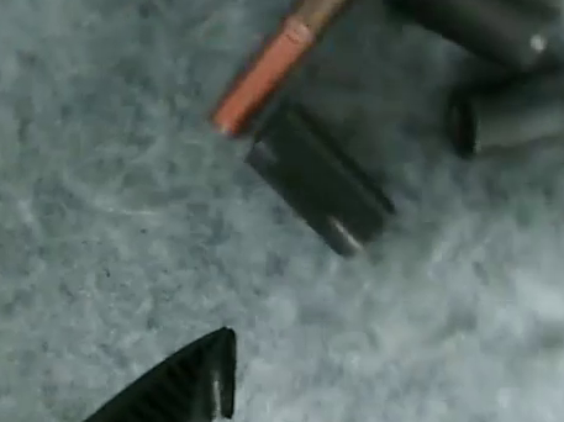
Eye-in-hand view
What's the span of the black sleeve along its longest direction? Answer in mm. -> ~36 mm.
For this image, determine the depth of the copper bolt. Answer in mm. -> ~124 mm.
Can you estimate how wide the black sleeve actually is? Answer in mm. -> ~17 mm.
how far apart the black sleeve @ (320, 180) and the copper bolt @ (295, 32)
Answer in mm. -> ~33 mm.
